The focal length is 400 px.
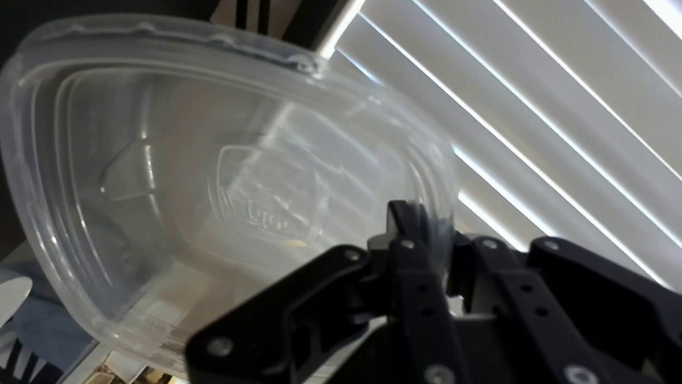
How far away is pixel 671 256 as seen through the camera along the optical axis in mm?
702

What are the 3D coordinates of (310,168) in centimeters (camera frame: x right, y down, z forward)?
(-1.6, -1.2, 21.3)

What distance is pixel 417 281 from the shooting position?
10.0cm

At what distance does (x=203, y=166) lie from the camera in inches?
8.58

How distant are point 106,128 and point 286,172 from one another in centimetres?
9.0

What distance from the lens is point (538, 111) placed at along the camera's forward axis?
0.644 metres

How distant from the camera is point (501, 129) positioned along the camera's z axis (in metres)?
0.683

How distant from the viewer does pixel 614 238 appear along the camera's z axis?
0.722 meters

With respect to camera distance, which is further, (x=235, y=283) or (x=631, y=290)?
(x=235, y=283)

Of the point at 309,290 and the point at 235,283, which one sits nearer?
the point at 309,290

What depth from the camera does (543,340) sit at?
0.253ft

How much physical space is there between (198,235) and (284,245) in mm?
52

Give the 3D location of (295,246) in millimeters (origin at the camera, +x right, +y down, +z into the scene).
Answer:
(-27, 32, 234)

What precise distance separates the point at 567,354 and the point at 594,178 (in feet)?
2.342

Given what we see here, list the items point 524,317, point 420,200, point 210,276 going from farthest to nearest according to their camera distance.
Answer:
point 210,276 → point 420,200 → point 524,317

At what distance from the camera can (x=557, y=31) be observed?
57.4cm

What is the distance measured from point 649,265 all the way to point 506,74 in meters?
0.449

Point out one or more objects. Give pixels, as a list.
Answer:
- clear lunch box (155, 142)
